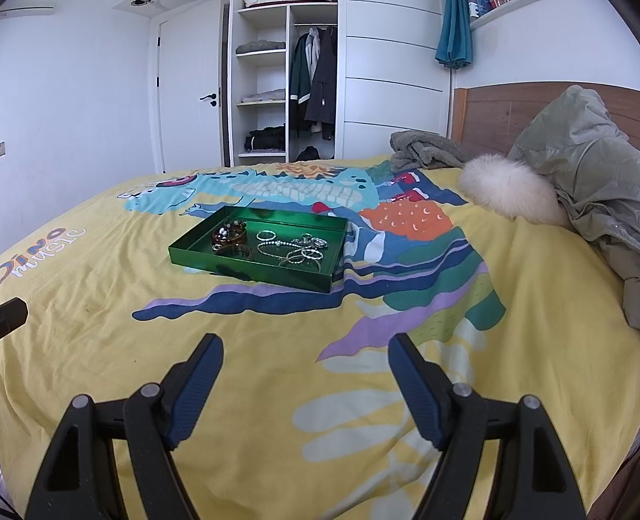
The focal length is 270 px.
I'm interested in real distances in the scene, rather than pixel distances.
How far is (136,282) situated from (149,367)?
20.5cm

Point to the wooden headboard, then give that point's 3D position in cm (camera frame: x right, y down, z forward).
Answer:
(505, 114), at (74.4, -57.2, 74.5)

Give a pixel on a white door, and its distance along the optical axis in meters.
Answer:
(188, 84), 1.751 meters

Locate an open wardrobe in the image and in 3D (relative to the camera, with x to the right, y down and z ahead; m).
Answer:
(288, 71), at (-0.186, -1.229, 1.411)

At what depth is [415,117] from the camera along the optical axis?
1.435 m

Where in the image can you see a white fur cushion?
(510,192)

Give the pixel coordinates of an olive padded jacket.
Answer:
[592,188]

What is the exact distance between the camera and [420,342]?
11.29 inches

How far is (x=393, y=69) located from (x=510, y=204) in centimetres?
139.4

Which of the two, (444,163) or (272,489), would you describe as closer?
(272,489)

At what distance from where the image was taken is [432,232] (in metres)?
0.479

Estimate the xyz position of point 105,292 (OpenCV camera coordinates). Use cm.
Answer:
(-37.5, 5.7, 35.3)

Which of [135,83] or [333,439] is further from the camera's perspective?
[135,83]

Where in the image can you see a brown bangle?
(228, 235)

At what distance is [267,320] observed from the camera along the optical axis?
1.120ft

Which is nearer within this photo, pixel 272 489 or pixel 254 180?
pixel 272 489

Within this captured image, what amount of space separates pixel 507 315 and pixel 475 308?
4.5 centimetres

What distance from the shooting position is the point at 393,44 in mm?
1200

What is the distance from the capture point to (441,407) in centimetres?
6.2

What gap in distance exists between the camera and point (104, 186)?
1624mm

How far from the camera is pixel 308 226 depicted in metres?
0.581

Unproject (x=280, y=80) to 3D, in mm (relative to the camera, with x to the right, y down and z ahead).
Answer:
(-308, -1480, 1810)

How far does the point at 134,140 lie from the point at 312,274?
2.557 m
